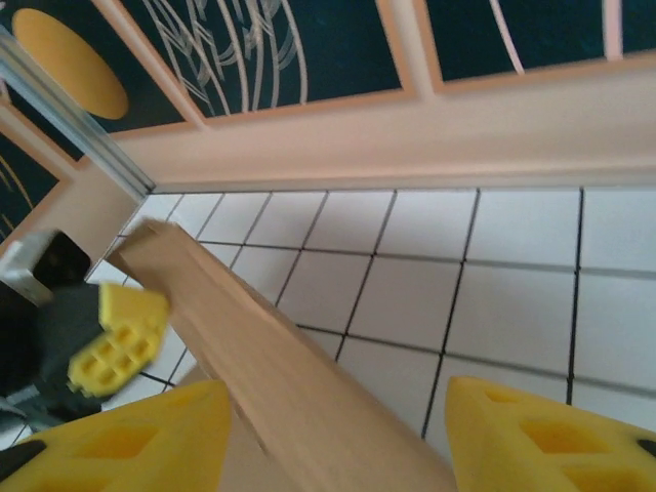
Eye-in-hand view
Operator: The spot at 185,366 or the spot at 470,259: which one is nearer the camera?
Robot: spot at 470,259
Operator: The spot at 359,15 or the spot at 421,463: which one is nearer the camera?
Robot: spot at 421,463
Operator: The spot at 99,44 or the spot at 193,460: which one is nearer the camera?
Robot: spot at 193,460
